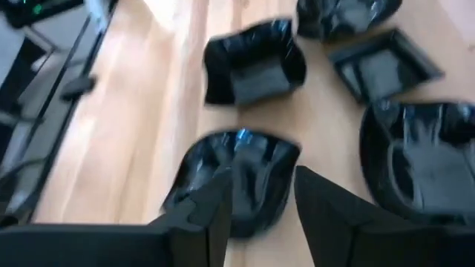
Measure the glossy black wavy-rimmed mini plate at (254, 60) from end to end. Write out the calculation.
Physical size ≈ 8.7 cm
Opposite edges: (208, 76), (300, 50)
Apparent size = √((300 − 208)² + (76 − 50)²) = 96 px
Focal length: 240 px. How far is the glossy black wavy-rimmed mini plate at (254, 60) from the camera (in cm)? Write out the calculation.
Distance = focal length × physical size ÷ apparent size = 240 × 8.7 ÷ 96 = 21.8 cm
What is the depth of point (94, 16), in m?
0.388
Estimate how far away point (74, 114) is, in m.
0.311
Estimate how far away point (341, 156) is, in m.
0.180
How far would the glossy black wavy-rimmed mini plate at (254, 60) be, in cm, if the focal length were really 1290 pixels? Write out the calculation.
Distance = focal length × physical size ÷ apparent size = 1290 × 8.7 ÷ 96 = 116.9 cm
